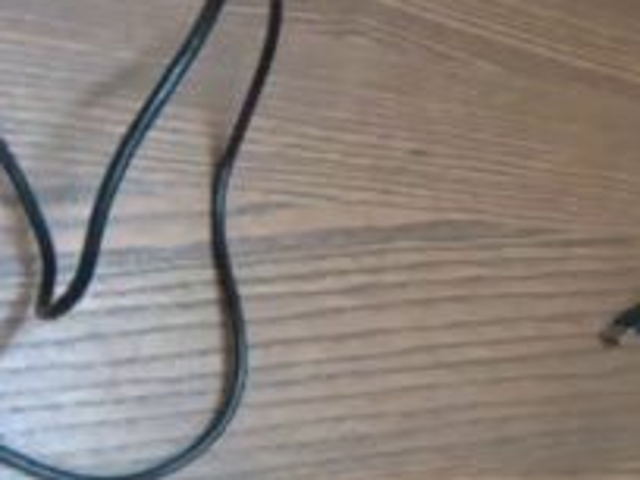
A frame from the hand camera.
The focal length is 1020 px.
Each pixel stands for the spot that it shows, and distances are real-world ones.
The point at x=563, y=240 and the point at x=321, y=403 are 0.157 metres apart.
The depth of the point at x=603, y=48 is 0.552 metres.
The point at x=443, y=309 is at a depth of 0.466 metres.
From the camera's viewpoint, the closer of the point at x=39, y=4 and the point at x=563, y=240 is the point at x=39, y=4.
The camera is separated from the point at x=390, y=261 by 0.461 metres.
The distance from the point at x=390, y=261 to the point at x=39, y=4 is 0.166 metres.
